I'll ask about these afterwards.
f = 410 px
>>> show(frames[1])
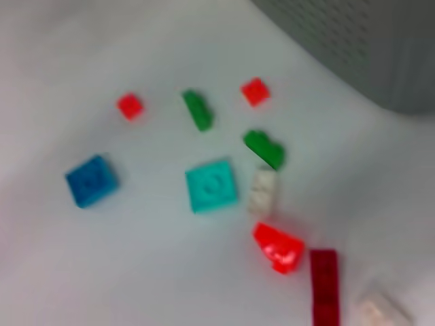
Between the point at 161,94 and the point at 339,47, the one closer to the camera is the point at 339,47.
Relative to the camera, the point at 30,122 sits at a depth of 37cm.
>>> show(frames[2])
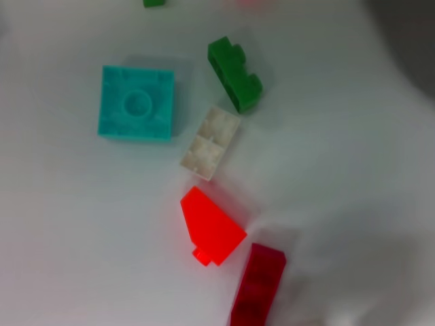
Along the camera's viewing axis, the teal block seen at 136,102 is 19cm out.
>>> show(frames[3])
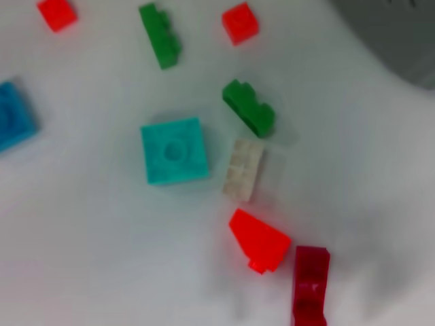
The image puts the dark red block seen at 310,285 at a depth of 21cm.
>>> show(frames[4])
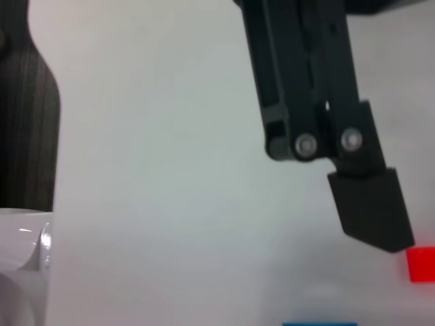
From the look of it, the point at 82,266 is 21cm from the camera.
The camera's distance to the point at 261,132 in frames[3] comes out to 22cm.
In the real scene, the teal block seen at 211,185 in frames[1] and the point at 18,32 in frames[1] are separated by 28cm, point to point.
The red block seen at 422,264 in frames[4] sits 19cm from the camera.
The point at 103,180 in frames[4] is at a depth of 22cm.
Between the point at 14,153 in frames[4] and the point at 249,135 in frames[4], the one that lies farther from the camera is the point at 14,153 in frames[4].
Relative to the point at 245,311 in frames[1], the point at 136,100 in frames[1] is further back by 8cm.
